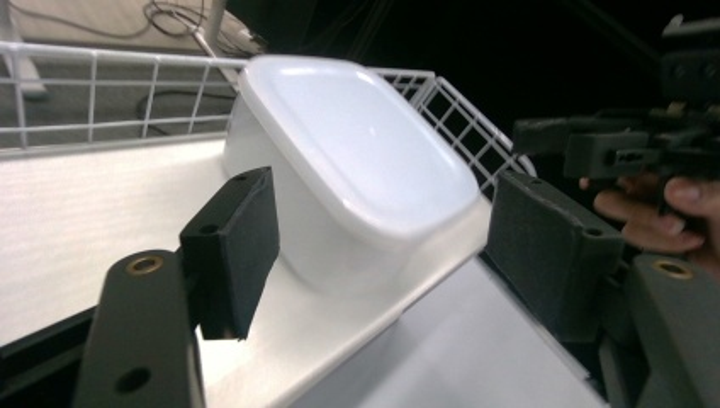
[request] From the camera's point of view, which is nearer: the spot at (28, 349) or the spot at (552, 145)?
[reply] the spot at (28, 349)
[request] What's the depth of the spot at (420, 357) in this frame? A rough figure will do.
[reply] 46 cm
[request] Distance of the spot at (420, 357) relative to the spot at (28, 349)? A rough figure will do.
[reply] 45 cm
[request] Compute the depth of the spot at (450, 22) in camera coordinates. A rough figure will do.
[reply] 114 cm
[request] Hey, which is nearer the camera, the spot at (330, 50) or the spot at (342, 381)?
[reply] the spot at (342, 381)
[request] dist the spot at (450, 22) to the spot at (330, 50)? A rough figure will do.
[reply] 70 cm
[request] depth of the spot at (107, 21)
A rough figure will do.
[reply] 154 cm
